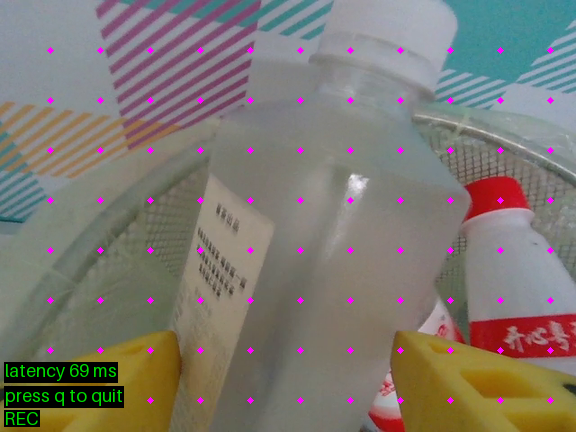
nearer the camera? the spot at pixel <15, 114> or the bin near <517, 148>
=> bin near <517, 148>
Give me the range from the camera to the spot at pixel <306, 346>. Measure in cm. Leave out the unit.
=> 8.5
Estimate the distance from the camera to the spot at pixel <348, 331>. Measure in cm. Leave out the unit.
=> 9.0
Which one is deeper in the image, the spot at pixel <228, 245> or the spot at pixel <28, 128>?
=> spot at pixel <28, 128>
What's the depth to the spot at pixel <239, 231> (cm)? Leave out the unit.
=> 8.3
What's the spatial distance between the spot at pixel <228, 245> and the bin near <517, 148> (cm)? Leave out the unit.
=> 16.9
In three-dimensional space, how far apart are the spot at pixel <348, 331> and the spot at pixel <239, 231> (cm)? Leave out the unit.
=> 3.8
